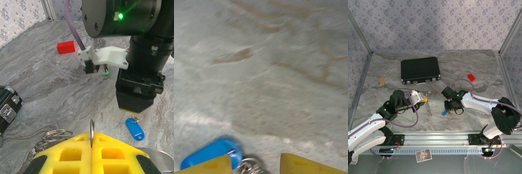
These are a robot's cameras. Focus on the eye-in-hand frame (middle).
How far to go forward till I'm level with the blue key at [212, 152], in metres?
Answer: 0.026 metres more.
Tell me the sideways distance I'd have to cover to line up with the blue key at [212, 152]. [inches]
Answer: Approximately 1.1 inches left.
